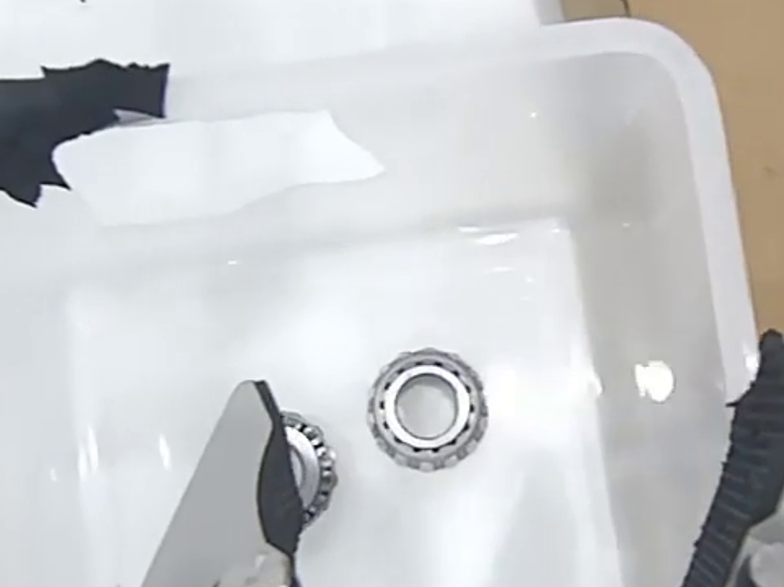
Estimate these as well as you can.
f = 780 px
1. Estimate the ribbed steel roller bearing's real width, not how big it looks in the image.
The ribbed steel roller bearing: about 36 millimeters.
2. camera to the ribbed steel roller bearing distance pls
248 millimeters or so.
